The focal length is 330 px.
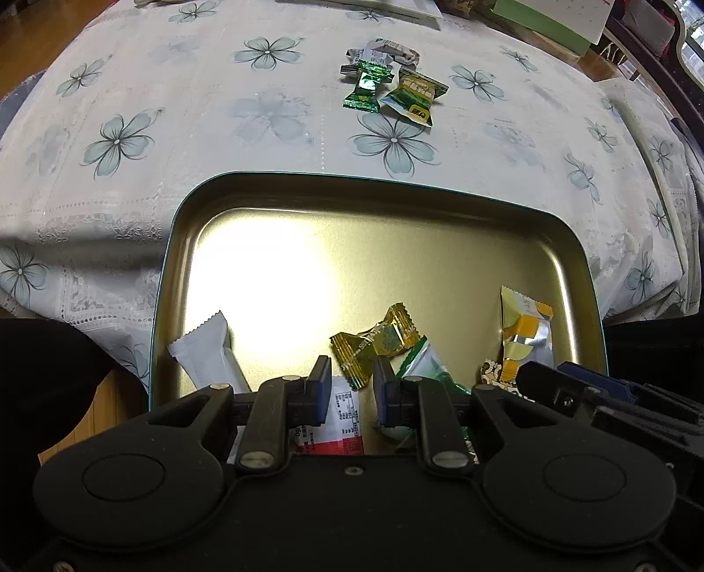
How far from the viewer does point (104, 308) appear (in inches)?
9.16

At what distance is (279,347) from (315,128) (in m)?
0.186

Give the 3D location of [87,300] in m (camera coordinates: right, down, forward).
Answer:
(-0.247, 0.013, 0.228)

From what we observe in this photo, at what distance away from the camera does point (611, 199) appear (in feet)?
1.077

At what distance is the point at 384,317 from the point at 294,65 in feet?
0.896

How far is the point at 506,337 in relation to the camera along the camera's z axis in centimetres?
21.9

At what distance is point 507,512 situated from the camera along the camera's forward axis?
42mm

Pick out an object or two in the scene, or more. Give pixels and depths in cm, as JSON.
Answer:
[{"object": "yellow-and-silver packet", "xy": [526, 329], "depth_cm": 21.4}, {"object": "red-white packet", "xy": [346, 417], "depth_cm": 18.2}, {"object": "flowered tablecloth", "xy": [176, 131], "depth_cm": 23.2}, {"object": "green-white packet", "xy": [422, 361], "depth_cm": 19.0}, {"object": "gold candy", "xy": [374, 341], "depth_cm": 18.9}, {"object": "white packet", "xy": [207, 353], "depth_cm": 16.8}]

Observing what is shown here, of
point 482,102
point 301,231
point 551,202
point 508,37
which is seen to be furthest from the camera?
point 508,37

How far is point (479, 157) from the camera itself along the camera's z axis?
11.33 inches

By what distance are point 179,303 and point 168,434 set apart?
140 millimetres

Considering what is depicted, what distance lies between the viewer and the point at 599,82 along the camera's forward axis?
0.473 m

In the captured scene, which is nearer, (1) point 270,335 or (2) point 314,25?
(1) point 270,335

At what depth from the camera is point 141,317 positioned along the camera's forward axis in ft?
0.802

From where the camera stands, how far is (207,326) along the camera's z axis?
0.578ft

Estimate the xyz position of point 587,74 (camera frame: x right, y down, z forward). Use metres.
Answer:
(0.520, -0.478, 0.479)

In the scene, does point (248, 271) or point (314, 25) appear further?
point (314, 25)

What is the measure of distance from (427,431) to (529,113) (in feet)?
1.406
